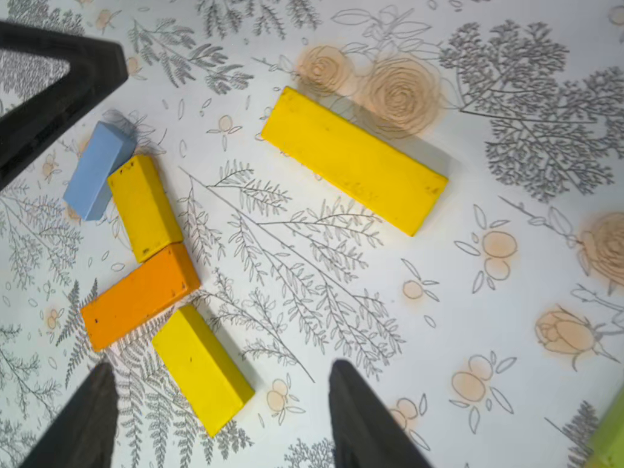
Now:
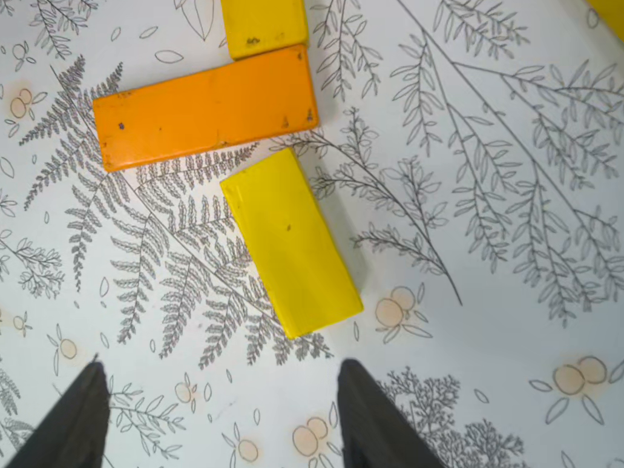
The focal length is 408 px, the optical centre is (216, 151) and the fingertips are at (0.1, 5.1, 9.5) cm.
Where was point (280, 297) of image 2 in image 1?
[198, 409]
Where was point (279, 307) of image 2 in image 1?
[200, 416]
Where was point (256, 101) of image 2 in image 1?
[156, 285]
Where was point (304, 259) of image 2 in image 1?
[203, 379]
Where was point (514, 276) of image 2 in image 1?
[336, 352]
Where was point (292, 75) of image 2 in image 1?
[169, 264]
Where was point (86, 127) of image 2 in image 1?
[84, 325]
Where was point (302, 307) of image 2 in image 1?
[212, 412]
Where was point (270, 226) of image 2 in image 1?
[181, 362]
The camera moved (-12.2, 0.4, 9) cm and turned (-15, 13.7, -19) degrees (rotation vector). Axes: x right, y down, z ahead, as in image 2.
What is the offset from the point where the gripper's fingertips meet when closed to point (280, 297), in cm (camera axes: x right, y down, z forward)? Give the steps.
Same point in image 1: (198, 409)
Lens distortion: small
With the camera's turn undone = (198, 409) rotated by (15, -13.7, 19) degrees = (43, 256)
Shift in x = 43 − 280 = -237 px
Pixels from centre = 43 − 216 = -173 px
Depth = (focal length × move right − pixels from centre × move ahead) ÷ shift = (408 × (-12.2) − (-173) × 9) ÷ (-237) = (-4977.6 − (-1557)) ÷ (-237) = -3420.6 ÷ (-237) = 14.4 cm
Right of the camera ≈ 2.3 cm
Down from the camera ≈ 4.8 cm
From the fingertips = (right, down, depth) − fingertips = (2.3, 4.8, 14.4) − (0.1, 5.1, 9.5) = (2.2, -0.3, 4.9) cm
Between the fingers? no
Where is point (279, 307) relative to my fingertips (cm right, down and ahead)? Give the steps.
Same point in image 1: (200, 416)
Lens distortion: small
With the camera's turn undone = (200, 416) rotated by (15, -13.7, 19) degrees = (44, 262)
Shift in x = 44 − 279 = -235 px
Pixels from centre = 44 − 216 = -172 px
Depth = (focal length × move right − pixels from centre × move ahead) ÷ shift = (408 × (-12.2) − (-172) × 9) ÷ (-235) = (-4977.6 − (-1548)) ÷ (-235) = -3429.6 ÷ (-235) = 14.6 cm
Right of the camera ≈ 2.3 cm
Down from the camera ≈ 5.2 cm
From the fingertips = (right, down, depth) − fingertips = (2.3, 5.2, 14.6) − (0.1, 5.1, 9.5) = (2.2, 0.1, 5.1) cm
Between the fingers? no
